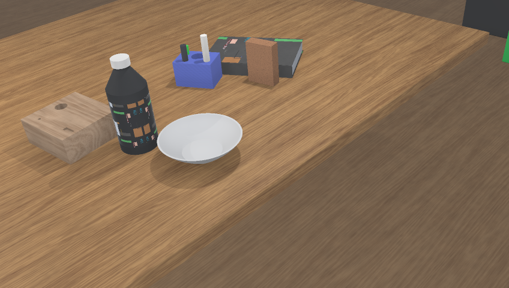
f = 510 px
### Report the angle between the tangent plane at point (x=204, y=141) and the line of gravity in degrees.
87

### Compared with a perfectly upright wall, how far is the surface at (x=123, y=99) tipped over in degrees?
0

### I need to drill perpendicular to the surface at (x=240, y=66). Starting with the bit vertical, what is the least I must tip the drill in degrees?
89

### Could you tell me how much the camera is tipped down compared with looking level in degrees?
34

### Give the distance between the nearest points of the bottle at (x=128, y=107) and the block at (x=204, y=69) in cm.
17.6

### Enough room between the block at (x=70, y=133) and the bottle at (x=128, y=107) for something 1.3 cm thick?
Yes.

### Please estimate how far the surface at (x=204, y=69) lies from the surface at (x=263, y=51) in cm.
12.5

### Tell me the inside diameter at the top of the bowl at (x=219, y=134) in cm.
13.4

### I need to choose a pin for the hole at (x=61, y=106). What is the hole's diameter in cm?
2.3

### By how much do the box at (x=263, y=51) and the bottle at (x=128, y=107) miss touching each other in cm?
24.9

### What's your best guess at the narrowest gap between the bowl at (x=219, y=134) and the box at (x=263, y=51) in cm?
18.1

